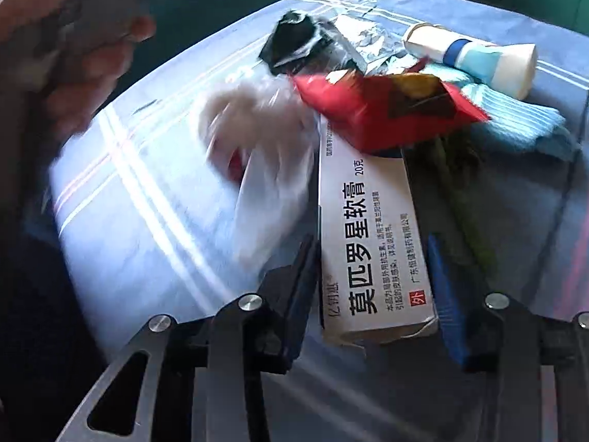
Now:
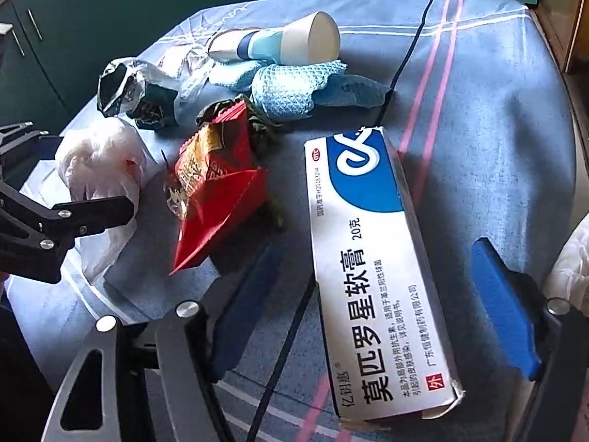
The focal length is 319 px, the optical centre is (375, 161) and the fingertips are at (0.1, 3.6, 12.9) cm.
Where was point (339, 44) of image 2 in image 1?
[531, 80]
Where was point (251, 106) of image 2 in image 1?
[469, 128]
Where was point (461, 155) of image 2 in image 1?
out of view
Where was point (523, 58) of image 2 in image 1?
out of view
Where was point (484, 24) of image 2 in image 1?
out of view
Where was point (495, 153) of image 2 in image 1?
out of view
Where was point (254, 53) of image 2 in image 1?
[464, 64]
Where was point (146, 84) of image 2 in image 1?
[344, 56]
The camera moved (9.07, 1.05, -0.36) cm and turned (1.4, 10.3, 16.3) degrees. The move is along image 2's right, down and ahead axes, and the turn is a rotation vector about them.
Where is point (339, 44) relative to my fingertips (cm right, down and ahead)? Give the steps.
In image 1: (531, 80)
Lens distortion: too large to triangulate
Depth ≈ 24.5 cm
Right of the camera ≈ -2.9 cm
Down from the camera ≈ -9.5 cm
From the fingertips = (right, down, depth) − fingertips = (-2.9, -9.5, 24.5) − (0.1, 3.6, 12.9) = (-3.0, -13.1, 11.6) cm
If I closed now, would that point be between the fingertips? no
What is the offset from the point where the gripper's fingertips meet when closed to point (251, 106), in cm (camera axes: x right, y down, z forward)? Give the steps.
In image 1: (469, 128)
Lens distortion: small
Without the rotation = (469, 128) rotated by (-1.4, -10.3, -16.3) degrees = (398, 121)
Parallax in x = 398 − 251 = 147 px
Pixels from centre = 398 − 375 = 23 px
Depth = (focal length × move right − pixels from centre × move ahead) ÷ parallax = (319 × 9.07 − 23 × (-0.36)) ÷ 147 = (2893.33 − (-8.28)) ÷ 147 = 2901.61 ÷ 147 = 19.7 cm
Right of the camera ≈ -8.1 cm
Down from the camera ≈ -3.7 cm
From the fingertips = (right, down, depth) − fingertips = (-8.1, -3.7, 19.7) − (0.1, 3.6, 12.9) = (-8.2, -7.3, 6.8) cm
If I closed now, would that point be between the fingertips? no
